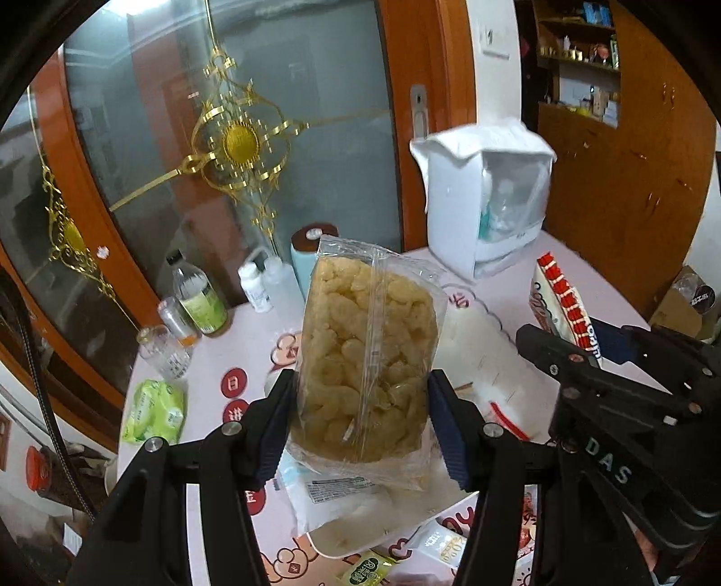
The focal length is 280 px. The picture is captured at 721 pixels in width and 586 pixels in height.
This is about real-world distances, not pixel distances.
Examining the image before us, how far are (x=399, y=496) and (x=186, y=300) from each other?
0.472m

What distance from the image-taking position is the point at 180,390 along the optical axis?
1.405ft

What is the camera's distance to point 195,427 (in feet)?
1.254

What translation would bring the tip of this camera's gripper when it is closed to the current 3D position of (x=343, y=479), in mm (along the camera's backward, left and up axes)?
(-131, 16, -156)

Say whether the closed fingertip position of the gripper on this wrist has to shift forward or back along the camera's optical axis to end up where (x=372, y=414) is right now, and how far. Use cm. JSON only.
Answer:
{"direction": "back", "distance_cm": 3.3}

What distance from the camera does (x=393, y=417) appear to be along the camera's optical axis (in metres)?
0.099

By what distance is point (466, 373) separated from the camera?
15.58 inches

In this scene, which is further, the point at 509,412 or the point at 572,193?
the point at 572,193

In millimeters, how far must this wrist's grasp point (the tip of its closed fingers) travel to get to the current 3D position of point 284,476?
177

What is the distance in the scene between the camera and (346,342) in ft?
0.343

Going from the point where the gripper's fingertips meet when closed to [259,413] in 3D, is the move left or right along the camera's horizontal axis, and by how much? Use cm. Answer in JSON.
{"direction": "left", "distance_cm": 3.3}

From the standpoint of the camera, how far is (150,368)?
47.9 centimetres

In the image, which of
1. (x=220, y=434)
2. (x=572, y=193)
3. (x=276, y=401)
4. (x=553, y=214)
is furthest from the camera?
(x=553, y=214)

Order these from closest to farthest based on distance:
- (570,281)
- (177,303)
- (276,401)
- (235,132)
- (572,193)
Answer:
(276,401), (235,132), (177,303), (570,281), (572,193)

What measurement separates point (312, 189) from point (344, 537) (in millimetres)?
580

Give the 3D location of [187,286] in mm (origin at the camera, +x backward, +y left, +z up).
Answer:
(-443, 315, 36)

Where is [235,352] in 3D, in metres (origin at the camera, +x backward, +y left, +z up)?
(-0.493, 0.236, -0.089)

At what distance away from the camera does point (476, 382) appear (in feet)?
1.260

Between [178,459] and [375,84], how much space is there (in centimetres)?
57.8

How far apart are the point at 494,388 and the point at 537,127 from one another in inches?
84.62

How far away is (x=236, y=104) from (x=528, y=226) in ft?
1.958

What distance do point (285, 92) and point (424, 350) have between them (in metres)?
0.489

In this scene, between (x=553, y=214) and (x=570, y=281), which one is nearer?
(x=570, y=281)

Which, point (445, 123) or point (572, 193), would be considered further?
point (572, 193)

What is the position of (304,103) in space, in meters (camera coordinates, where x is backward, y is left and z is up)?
(-0.392, 0.095, 0.358)

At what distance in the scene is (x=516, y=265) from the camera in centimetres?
55.9

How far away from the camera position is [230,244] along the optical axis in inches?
20.60
